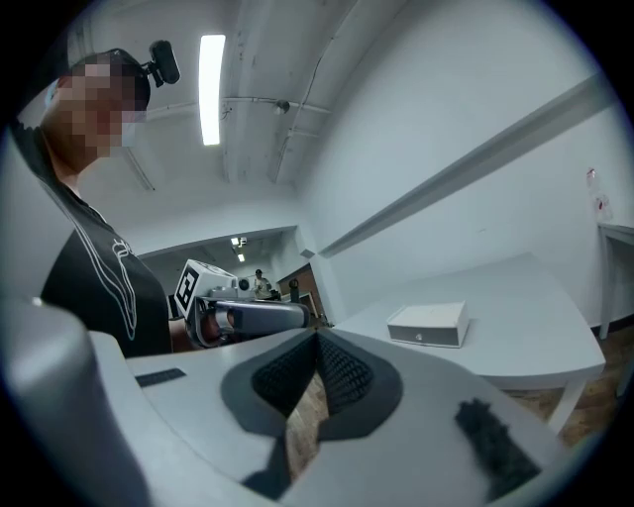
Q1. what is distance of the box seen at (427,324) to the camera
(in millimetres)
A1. About 351 millimetres.

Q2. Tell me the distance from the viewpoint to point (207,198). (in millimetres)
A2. About 2146 millimetres.

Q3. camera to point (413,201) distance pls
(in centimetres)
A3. About 116.3 centimetres.

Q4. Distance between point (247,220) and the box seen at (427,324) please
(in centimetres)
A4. About 261.3 centimetres.

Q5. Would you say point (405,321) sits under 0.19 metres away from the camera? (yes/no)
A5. No.

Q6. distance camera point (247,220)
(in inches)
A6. About 92.6 inches.

